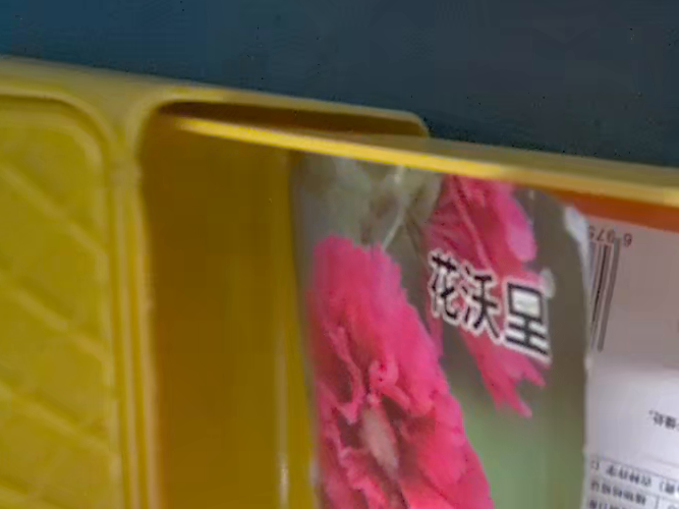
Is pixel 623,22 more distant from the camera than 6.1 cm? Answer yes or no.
Yes
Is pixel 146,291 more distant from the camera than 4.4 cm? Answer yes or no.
Yes
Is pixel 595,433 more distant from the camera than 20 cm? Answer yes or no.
No
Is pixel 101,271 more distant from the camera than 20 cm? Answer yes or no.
No
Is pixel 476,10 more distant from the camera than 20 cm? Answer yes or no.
No
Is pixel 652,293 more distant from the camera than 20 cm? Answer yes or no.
No
